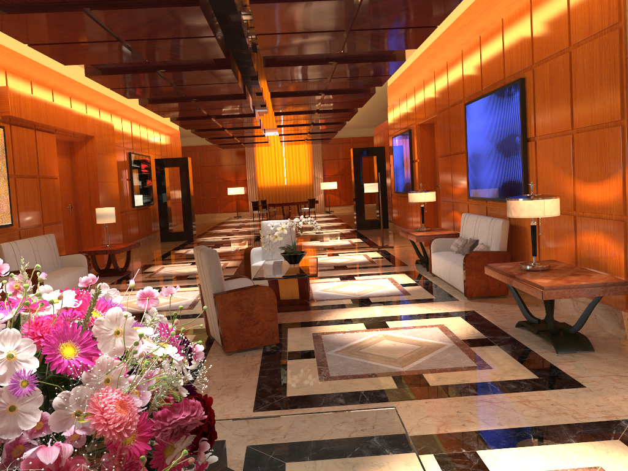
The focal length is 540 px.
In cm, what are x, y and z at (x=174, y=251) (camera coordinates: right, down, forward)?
(-348, 95, 1354)

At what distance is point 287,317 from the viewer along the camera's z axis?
6.19 m

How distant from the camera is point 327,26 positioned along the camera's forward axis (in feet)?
20.3

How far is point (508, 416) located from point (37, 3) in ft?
17.6

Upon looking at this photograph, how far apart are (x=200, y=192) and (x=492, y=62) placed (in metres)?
22.1

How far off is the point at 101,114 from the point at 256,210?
1160 centimetres

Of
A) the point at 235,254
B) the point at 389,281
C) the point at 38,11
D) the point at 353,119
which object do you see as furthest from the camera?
the point at 353,119

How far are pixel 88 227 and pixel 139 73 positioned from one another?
4.57 metres

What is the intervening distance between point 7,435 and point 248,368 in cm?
387

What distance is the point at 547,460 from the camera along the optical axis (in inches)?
111

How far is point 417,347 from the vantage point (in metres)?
4.83

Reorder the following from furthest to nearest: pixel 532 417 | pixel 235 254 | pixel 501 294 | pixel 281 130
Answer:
pixel 281 130 > pixel 235 254 > pixel 501 294 > pixel 532 417

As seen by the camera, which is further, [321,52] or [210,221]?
[210,221]

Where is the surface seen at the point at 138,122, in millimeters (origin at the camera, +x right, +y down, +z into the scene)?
(-4959, -2589, 15390)

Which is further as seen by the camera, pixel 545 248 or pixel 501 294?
pixel 501 294

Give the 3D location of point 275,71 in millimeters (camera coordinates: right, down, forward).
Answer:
(-608, -2221, 8482)

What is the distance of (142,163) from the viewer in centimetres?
1523

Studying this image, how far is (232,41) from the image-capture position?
9.89 meters

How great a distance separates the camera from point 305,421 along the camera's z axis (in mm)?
1748

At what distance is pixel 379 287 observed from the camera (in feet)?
25.0

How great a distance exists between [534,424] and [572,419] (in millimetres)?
252

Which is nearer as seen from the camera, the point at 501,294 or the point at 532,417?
the point at 532,417

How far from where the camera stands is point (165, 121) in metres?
19.0
